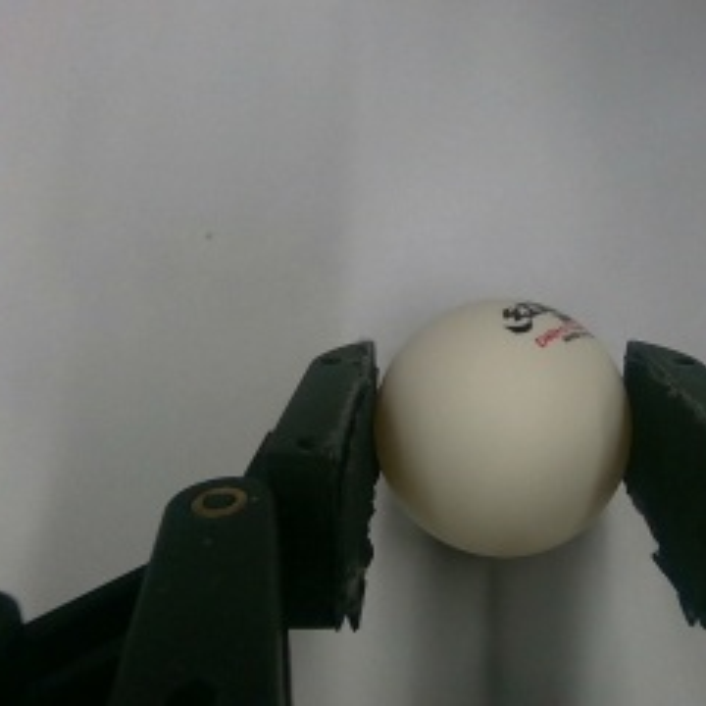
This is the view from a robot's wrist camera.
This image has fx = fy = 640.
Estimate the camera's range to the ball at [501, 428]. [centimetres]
7.2 centimetres
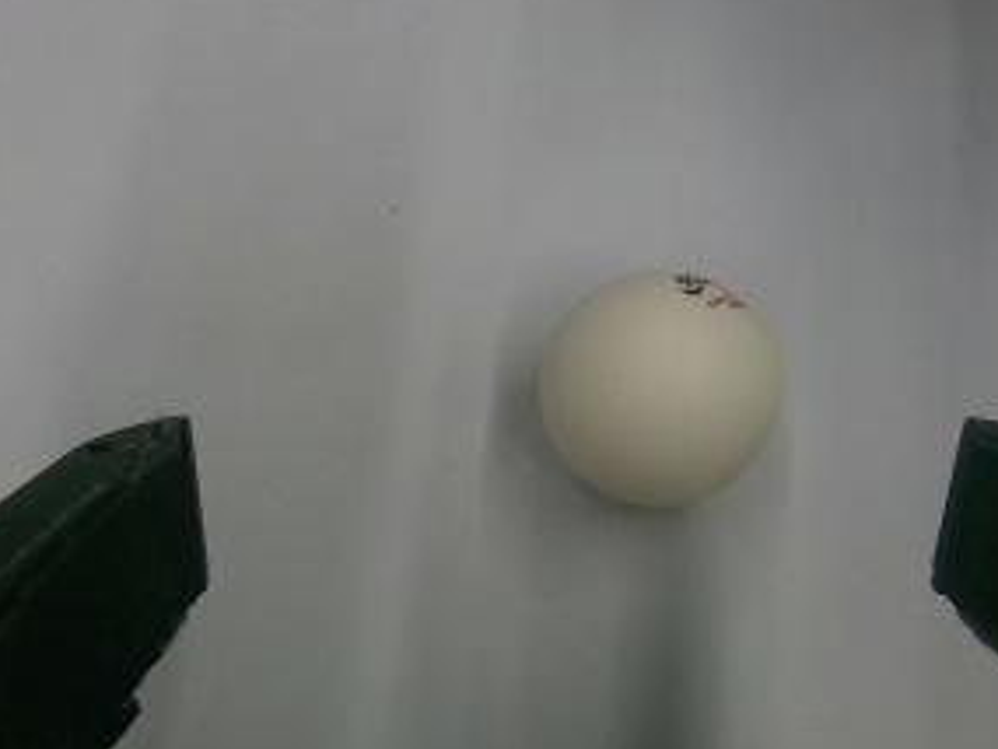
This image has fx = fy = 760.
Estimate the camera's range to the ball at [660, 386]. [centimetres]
11.3 centimetres
